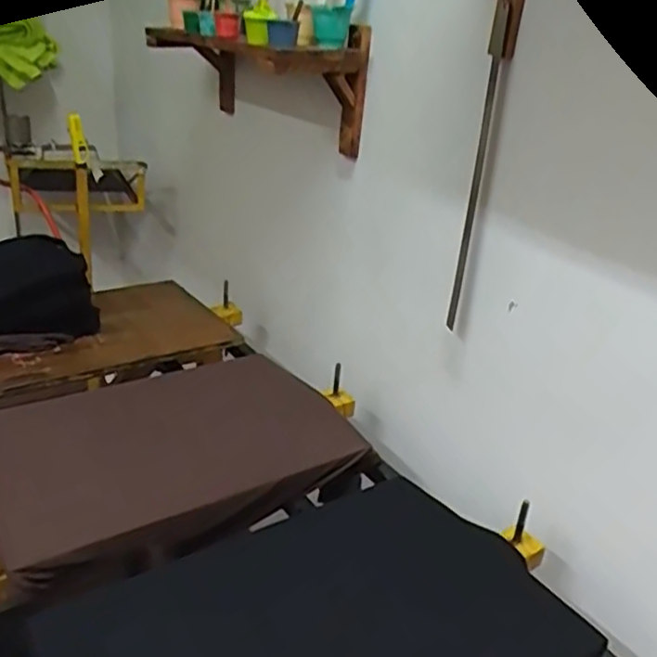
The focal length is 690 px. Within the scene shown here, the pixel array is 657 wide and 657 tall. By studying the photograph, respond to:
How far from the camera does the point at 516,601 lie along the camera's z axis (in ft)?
3.343

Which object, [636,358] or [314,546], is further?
[636,358]

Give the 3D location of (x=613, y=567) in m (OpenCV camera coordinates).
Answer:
(0.449, 0.376, 1.085)

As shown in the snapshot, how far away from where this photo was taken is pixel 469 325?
1.280m

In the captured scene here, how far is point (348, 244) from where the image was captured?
1646 millimetres

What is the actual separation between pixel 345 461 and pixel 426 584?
0.268 m

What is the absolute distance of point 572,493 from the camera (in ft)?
3.868

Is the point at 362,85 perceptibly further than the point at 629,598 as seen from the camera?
Yes

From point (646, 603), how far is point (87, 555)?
0.826m

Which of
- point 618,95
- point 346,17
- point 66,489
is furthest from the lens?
point 346,17

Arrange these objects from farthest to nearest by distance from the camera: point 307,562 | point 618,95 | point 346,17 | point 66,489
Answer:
point 346,17 → point 66,489 → point 618,95 → point 307,562

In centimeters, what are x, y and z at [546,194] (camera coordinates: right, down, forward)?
(35.4, -21.8, 112.1)

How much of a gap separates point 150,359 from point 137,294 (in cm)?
30.0

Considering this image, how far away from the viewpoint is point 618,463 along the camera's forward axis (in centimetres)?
109.8

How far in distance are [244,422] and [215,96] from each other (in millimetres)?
1012

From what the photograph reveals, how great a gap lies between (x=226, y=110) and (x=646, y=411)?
1431 millimetres

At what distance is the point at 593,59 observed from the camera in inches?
43.83

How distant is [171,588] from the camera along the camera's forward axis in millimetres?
871

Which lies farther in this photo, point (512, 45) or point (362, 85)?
point (362, 85)

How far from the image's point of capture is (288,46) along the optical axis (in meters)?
1.350

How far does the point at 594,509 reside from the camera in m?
1.124

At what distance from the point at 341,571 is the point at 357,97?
37.25 inches

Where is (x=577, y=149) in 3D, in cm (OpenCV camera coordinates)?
(39.6, -28.4, 109.4)
